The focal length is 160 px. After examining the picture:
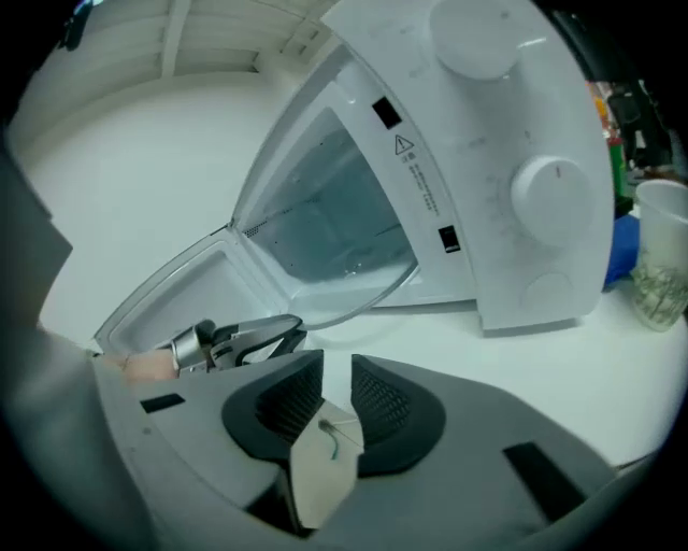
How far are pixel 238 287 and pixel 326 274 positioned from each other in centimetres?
18.9

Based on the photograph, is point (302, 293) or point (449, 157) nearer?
point (449, 157)

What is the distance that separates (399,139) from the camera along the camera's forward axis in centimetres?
8.9

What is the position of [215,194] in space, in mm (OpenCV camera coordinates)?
(-680, -425, 704)

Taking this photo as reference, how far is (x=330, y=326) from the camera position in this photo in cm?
26.5

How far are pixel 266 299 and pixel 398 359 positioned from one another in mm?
271

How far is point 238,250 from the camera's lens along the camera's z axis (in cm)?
29.2

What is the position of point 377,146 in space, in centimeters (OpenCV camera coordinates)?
(2.7, -9.1, 10.0)

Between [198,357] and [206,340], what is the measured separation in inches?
1.48

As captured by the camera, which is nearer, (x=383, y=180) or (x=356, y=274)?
(x=383, y=180)

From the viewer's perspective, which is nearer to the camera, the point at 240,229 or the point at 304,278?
the point at 240,229

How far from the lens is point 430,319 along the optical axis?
165 mm

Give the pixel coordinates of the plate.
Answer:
(344, 274)

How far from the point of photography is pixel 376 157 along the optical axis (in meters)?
0.10

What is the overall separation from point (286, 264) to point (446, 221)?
325mm

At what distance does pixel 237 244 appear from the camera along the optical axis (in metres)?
0.29

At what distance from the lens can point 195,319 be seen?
0.750ft

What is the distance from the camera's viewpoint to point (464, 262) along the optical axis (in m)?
0.11
